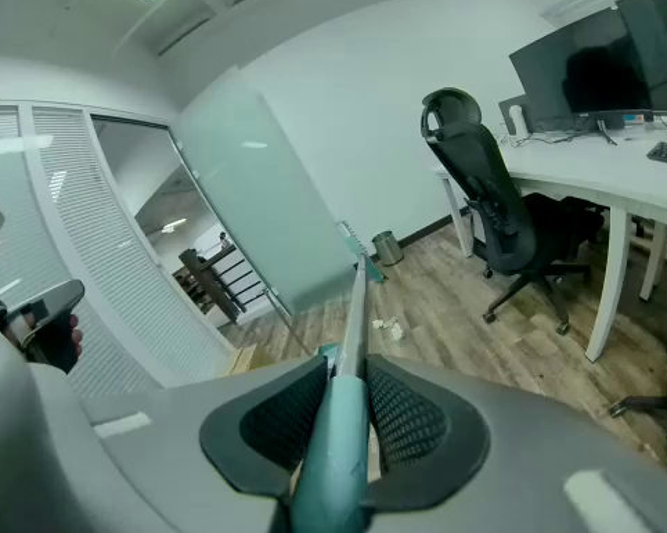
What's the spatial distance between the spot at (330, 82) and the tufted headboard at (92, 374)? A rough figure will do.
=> This image doesn't seem to have a tufted headboard in it.
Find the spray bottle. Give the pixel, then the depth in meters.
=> The camera can't see the spray bottle from here.
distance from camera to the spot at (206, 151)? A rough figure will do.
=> approximately 1.6 metres
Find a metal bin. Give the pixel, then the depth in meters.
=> (386, 247), 2.0 metres
